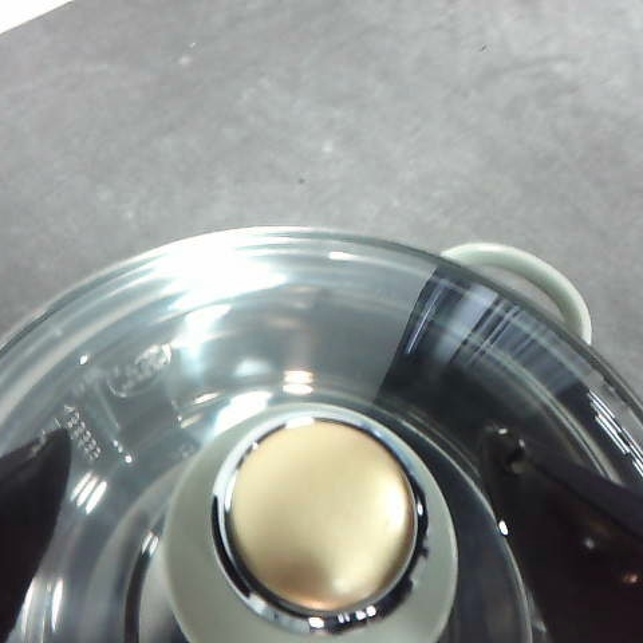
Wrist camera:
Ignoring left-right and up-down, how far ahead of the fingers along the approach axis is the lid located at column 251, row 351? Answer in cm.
Approximately 12 centimeters.
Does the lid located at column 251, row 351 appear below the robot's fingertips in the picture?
No.
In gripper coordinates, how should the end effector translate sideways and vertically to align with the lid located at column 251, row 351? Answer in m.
The gripper should go 0.01 meters left and 0.03 meters down.
